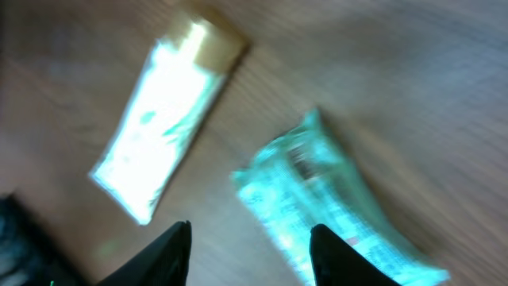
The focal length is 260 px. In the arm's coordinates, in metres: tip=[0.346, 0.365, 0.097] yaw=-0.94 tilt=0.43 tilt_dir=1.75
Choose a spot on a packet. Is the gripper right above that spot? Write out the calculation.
Packet: pixel (341, 207)
Where the gripper would land: (299, 168)
Error right in the picture ≈ 0.028 m
Error up in the picture ≈ -0.021 m
Picture right, in the arm's axes = (cos(yaw), sin(yaw)) = (cos(-0.94), sin(-0.94)) = (0.590, -0.808)
Picture up, in the arm's axes = (-sin(yaw), cos(yaw)) = (0.808, 0.590)
Move = error right × picture right + error up × picture up = 0.028 × (0.590, -0.808) + (-0.021) × (0.808, 0.590) = (0.000, -0.035) m
Target = tip + move = (0.346, 0.365) + (0.000, -0.035) = (0.346, 0.330) m
Distance to move = √(0.000² + (-0.035)²) = 0.035 m
Lined up (within 0.02 m)? 0.035 ≥ 0.02, so no
